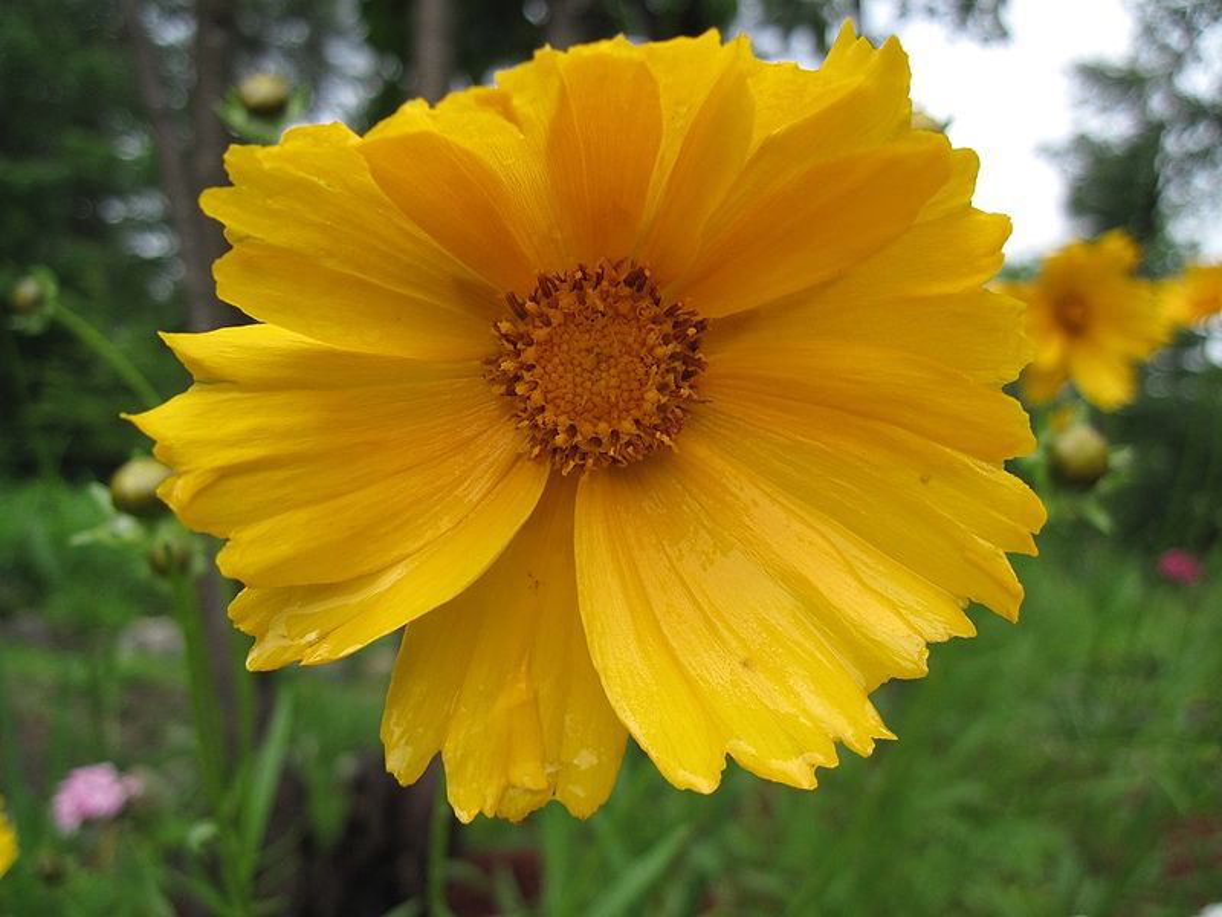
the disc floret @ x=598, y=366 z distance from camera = 10.2 cm
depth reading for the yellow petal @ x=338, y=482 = 9.2 cm
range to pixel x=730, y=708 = 9.0 cm
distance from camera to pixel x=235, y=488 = 8.8 cm
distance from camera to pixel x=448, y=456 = 10.0 cm
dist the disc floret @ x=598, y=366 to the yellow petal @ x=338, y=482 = 2.0 cm
